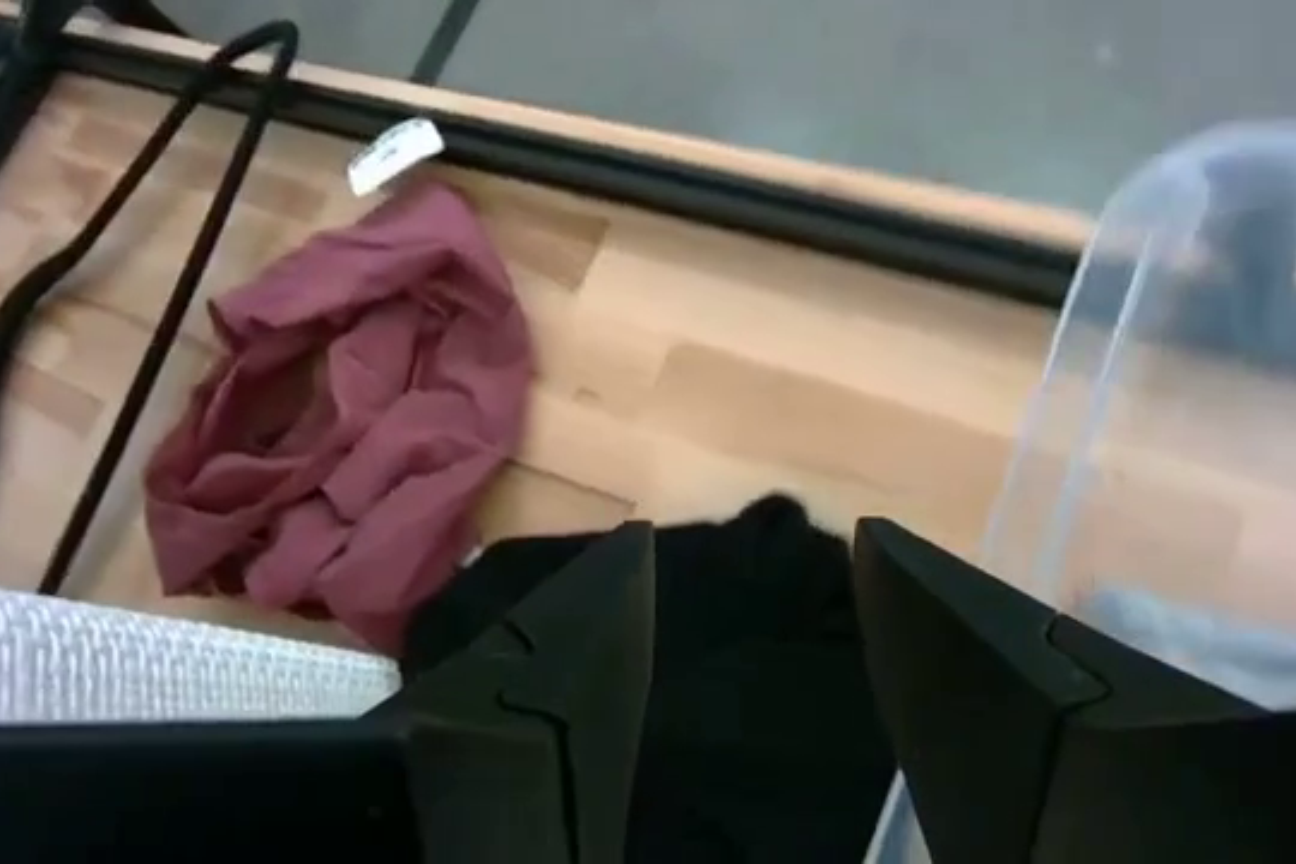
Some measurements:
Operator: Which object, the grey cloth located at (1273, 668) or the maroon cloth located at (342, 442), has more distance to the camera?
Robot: the maroon cloth
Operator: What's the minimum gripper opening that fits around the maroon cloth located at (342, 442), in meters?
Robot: 0.137 m
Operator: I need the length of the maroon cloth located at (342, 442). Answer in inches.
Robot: 8.2 in
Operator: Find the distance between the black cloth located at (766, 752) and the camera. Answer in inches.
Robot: 11.2 in
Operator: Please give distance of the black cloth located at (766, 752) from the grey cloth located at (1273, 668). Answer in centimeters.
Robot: 17.0 cm
